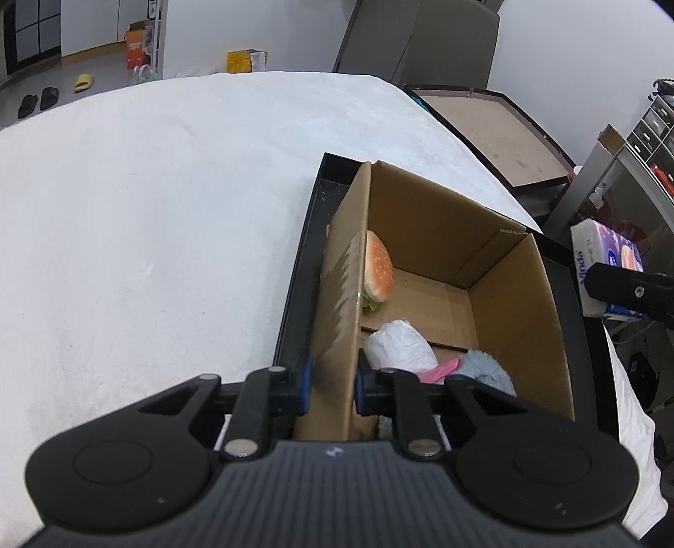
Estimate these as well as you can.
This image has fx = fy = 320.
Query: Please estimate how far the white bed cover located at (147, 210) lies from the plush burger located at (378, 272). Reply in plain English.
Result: 0.217 m
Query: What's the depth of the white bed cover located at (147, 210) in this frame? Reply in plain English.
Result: 0.253 m.
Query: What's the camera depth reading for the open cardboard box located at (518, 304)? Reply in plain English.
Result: Its depth is about 0.215 m.
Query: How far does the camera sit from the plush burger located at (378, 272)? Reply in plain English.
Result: Depth: 0.213 m.
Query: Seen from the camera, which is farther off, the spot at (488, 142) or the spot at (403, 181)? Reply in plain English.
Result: My answer is the spot at (488, 142).
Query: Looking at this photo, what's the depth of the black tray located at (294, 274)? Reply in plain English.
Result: I'd say 0.220 m.
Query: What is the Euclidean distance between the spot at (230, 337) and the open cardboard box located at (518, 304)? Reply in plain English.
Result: Estimated: 0.220 m.
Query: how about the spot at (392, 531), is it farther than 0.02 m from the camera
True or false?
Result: true
